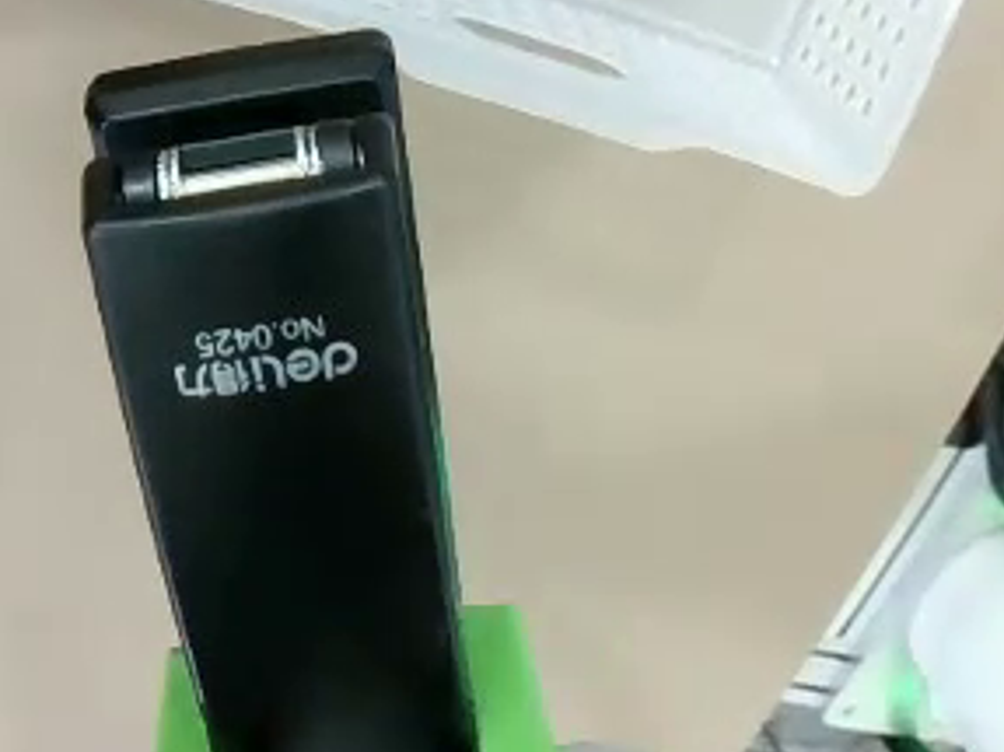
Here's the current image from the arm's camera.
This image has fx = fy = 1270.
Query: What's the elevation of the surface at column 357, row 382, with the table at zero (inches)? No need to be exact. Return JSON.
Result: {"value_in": 12}
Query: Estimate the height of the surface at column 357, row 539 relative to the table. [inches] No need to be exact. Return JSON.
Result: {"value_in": 12}
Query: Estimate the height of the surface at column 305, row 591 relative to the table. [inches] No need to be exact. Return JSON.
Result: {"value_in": 12}
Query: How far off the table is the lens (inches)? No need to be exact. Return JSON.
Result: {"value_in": 16}
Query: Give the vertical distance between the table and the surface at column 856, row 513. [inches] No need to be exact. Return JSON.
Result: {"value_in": 0}
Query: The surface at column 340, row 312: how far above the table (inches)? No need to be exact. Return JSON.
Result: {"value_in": 12}
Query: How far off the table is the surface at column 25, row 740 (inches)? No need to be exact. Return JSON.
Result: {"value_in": 0}
